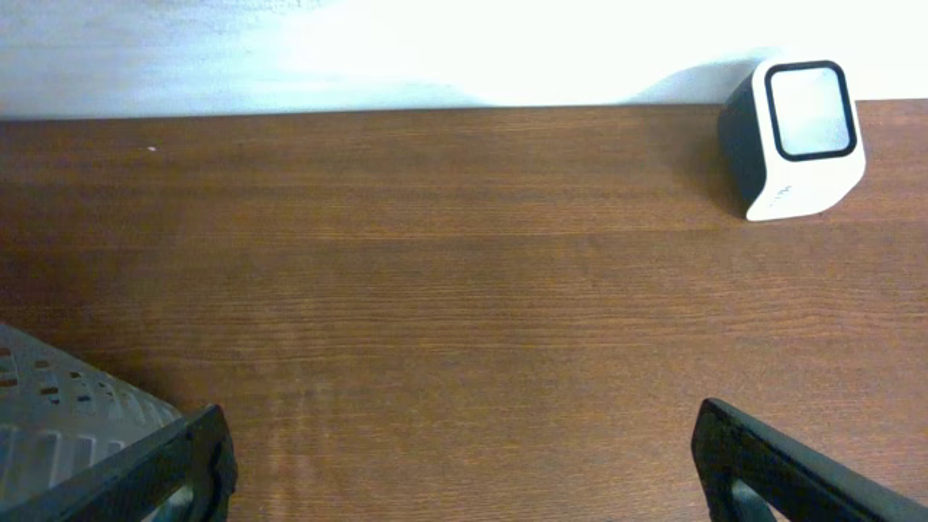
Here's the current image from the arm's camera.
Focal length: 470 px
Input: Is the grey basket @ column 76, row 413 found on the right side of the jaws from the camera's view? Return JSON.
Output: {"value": false}
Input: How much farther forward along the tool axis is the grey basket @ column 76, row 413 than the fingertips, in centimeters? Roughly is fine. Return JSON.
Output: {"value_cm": 9}
